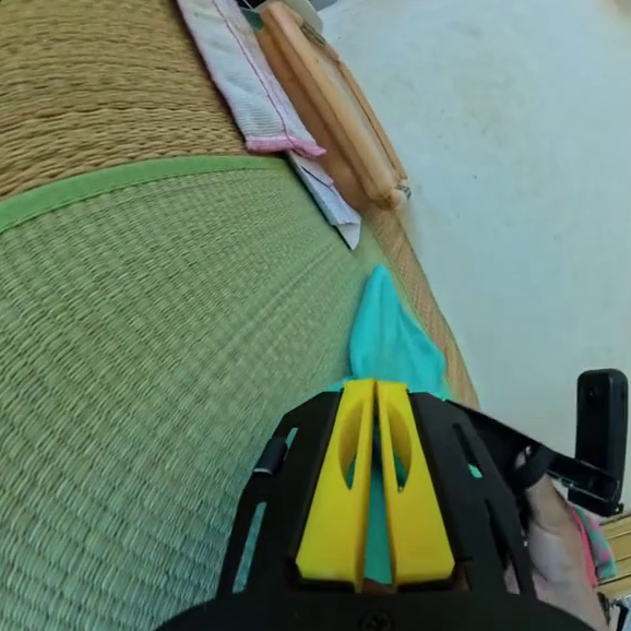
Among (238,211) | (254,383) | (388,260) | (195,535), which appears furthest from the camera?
(388,260)

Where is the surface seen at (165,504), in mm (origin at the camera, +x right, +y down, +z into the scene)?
(-86, 93, 135)

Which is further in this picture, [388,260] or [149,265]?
[388,260]

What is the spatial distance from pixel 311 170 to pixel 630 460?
7.654 ft

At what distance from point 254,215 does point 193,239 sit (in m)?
0.109

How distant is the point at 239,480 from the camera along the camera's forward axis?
0.597ft

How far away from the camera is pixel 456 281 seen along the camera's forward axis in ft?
3.700

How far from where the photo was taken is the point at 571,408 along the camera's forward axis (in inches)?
44.71

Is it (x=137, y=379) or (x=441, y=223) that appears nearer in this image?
(x=137, y=379)

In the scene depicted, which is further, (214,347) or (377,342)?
(377,342)

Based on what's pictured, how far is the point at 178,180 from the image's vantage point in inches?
9.96

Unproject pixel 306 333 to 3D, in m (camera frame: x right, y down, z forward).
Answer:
(-0.010, 0.018, 0.332)

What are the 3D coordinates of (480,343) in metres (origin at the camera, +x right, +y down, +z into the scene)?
(0.705, 0.094, 1.193)

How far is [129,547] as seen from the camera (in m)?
0.106

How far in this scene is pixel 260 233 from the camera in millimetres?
335

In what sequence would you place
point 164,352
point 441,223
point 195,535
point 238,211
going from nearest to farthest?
point 195,535
point 164,352
point 238,211
point 441,223

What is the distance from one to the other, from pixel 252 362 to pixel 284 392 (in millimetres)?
41

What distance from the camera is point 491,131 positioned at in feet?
2.810

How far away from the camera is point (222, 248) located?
27.1 cm

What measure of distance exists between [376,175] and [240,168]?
1.074 feet

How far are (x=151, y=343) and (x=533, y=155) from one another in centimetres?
119.7

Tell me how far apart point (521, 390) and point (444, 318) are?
1.780ft

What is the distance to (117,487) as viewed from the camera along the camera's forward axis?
12.0cm
